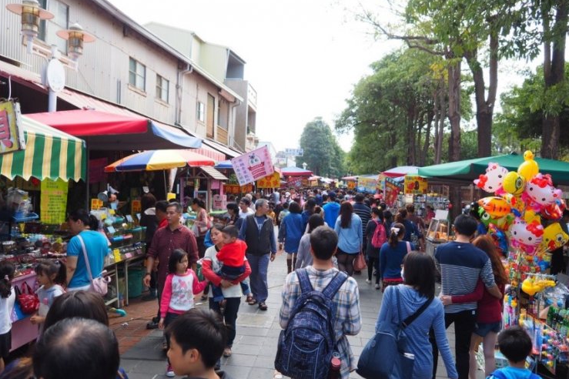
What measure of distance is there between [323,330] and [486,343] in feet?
8.41

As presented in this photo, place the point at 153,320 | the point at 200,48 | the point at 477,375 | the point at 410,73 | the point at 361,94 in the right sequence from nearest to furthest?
the point at 477,375
the point at 153,320
the point at 410,73
the point at 200,48
the point at 361,94

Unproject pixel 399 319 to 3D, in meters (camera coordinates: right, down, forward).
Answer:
(0.87, 0.98, 3.19)

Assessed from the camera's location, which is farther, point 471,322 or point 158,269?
point 158,269

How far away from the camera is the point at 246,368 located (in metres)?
4.87

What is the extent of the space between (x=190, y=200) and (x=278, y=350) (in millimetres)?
10635

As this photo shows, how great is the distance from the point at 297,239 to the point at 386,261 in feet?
6.15

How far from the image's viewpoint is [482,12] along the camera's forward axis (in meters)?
7.81

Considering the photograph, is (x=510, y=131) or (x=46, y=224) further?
(x=510, y=131)

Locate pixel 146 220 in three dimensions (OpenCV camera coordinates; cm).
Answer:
(-248, 56, 764)

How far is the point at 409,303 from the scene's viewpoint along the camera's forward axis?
3209 mm

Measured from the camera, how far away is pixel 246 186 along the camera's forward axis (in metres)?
20.2

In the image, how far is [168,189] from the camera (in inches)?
530

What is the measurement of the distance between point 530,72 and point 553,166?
49.1 ft

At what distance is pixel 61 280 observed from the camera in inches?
180

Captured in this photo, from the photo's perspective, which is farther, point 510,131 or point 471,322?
point 510,131

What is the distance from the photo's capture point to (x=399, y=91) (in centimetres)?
3049

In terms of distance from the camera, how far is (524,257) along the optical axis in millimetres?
4983

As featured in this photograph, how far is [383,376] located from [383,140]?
34533mm

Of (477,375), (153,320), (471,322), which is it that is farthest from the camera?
(153,320)

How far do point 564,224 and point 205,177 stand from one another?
33.9 feet

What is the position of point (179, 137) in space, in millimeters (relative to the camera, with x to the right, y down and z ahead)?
(-1512, -751, 6126)

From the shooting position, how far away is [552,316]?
15.5 feet
